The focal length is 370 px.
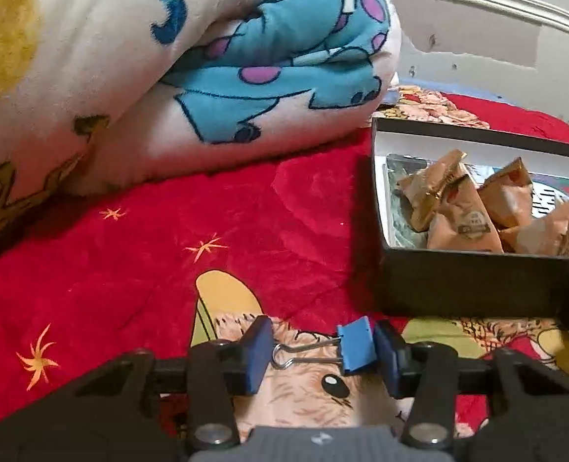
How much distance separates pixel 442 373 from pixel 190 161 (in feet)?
0.91

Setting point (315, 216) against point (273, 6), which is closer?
point (315, 216)

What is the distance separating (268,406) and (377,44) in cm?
34.4

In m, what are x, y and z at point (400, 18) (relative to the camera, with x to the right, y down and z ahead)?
(0.349, -0.679, 0.986)

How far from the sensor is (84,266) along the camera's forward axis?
0.643 feet

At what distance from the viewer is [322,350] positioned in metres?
0.16

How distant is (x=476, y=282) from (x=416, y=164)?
7.38 inches

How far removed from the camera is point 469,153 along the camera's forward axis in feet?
1.07

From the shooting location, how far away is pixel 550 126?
0.55 metres

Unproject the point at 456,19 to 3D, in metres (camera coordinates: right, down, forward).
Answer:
(0.547, -0.706, 0.973)

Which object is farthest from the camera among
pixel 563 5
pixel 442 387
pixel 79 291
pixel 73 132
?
pixel 563 5

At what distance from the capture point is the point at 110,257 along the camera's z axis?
208 millimetres

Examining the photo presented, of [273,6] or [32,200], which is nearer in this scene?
[32,200]

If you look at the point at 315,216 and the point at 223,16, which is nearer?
the point at 315,216

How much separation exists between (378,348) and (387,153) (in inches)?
9.79

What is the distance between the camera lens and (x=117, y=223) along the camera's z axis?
9.51 inches

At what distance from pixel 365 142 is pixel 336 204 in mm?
157

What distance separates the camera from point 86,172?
26.9 cm

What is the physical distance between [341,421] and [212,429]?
0.264ft

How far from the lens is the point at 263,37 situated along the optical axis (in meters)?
0.31

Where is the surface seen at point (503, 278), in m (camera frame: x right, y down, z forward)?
(0.102, 0.022, 0.150)

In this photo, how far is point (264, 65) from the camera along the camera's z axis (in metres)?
0.32

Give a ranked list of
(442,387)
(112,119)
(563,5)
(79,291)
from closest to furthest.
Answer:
(442,387)
(79,291)
(112,119)
(563,5)
